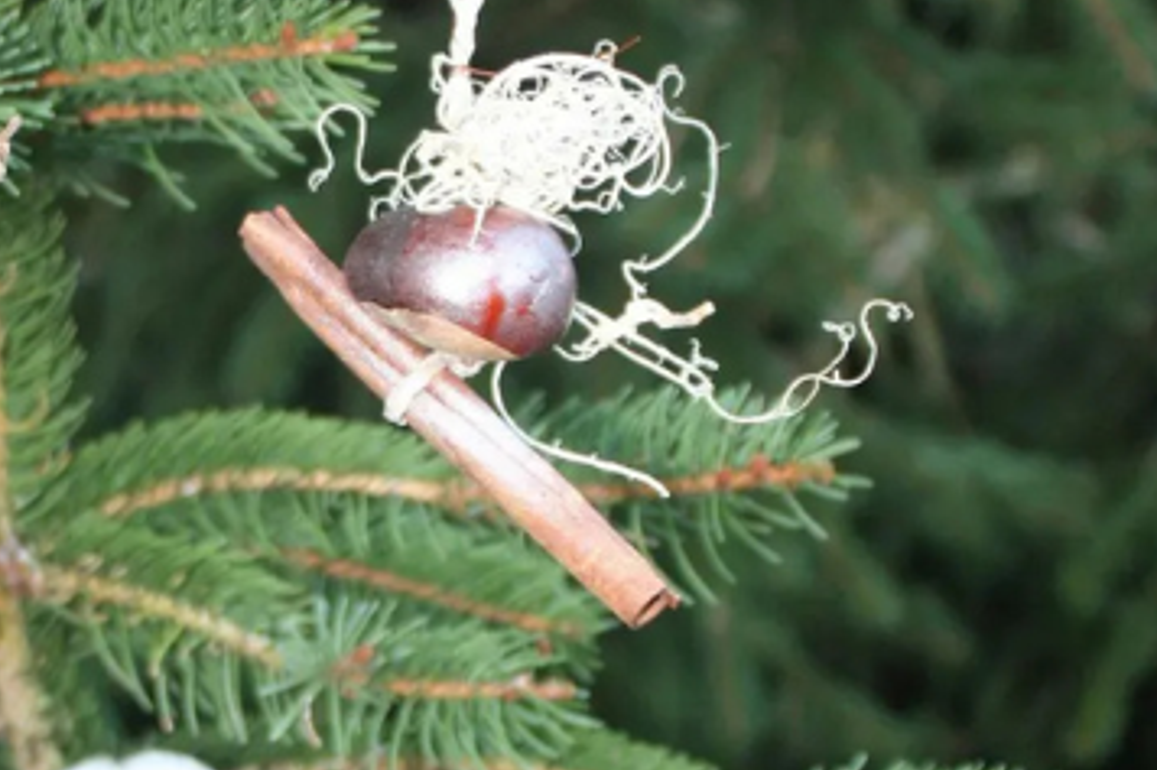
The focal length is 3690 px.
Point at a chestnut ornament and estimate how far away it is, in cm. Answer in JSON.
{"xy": [466, 281], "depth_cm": 47.3}
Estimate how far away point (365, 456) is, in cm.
53.3
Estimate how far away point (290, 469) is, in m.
0.54
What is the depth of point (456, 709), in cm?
50.7
